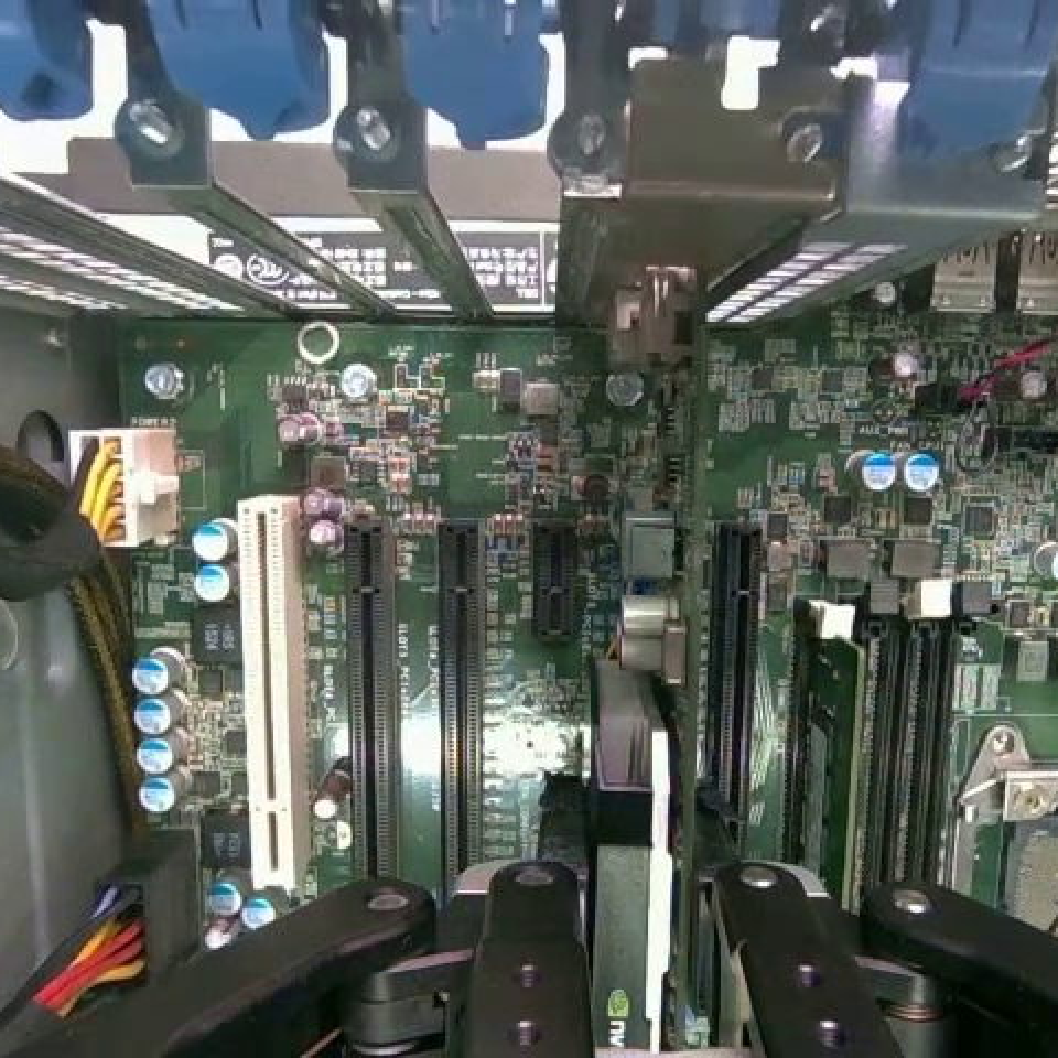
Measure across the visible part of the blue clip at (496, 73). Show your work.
Actual size ≈ 1.2 cm
Opposite edges: (406, 73), (547, 73)
Size in the image = 547 − 406 = 141 px
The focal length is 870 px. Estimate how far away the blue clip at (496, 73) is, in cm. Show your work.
Distance = focal length × actual size / size in the image = 870 × 1.2 / 141 = 7.4 cm
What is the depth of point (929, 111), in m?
0.074
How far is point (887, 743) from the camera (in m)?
0.203
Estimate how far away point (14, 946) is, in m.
0.165
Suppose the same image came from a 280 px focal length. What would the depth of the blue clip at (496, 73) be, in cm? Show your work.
Distance = focal length × actual size / size in the image = 280 × 1.2 / 141 = 2.4 cm
